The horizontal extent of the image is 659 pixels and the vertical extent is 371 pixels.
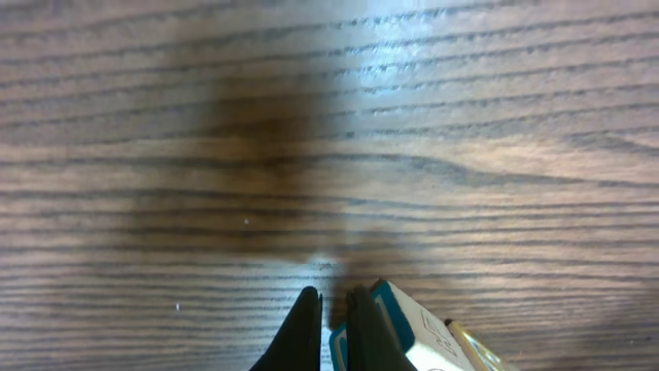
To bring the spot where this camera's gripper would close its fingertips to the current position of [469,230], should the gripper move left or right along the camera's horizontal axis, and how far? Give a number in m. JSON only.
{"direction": "right", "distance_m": 0.047}

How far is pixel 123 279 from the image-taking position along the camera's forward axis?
10.6 centimetres

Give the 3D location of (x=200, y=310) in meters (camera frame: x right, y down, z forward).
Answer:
(-0.044, 0.042, 0.112)

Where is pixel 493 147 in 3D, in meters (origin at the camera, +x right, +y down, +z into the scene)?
(0.052, -0.012, 0.106)

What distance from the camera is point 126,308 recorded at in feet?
0.357

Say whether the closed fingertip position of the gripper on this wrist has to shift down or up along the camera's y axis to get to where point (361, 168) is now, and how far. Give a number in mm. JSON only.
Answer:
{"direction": "up", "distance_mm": 39}

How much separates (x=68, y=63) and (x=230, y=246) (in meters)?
0.067

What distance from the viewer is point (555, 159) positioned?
0.108 m

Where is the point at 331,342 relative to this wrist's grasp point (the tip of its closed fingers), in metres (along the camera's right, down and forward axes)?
(0.001, 0.020, 0.020)

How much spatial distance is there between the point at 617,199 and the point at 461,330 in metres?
0.070

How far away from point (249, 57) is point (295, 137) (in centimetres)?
2.5

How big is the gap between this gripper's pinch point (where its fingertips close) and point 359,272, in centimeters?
2.1

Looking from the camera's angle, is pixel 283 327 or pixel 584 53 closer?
pixel 283 327

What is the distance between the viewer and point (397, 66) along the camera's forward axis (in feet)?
0.317

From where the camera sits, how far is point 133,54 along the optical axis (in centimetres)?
9.0

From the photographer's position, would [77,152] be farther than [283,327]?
Yes

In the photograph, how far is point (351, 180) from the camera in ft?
0.343

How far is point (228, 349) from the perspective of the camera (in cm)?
11.6

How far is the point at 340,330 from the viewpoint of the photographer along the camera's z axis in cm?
11.5

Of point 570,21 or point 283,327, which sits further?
point 570,21

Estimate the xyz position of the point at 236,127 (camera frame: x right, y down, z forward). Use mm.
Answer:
(-27, -17, 97)

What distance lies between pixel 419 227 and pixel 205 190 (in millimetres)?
69

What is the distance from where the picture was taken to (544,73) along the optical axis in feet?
0.331

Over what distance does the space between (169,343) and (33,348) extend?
0.043 metres
